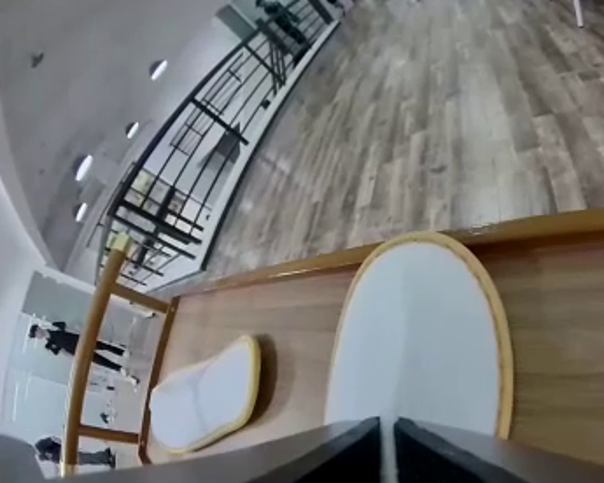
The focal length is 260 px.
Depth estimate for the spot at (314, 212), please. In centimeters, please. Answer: Around 162.7cm.
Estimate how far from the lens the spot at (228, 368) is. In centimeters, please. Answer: Around 23.1cm.
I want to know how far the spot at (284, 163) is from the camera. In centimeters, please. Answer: Around 241.4cm.
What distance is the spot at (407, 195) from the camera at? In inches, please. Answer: Around 44.3in.
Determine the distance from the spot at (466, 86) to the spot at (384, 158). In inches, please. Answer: Around 24.9in.
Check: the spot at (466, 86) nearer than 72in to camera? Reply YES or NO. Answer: YES.
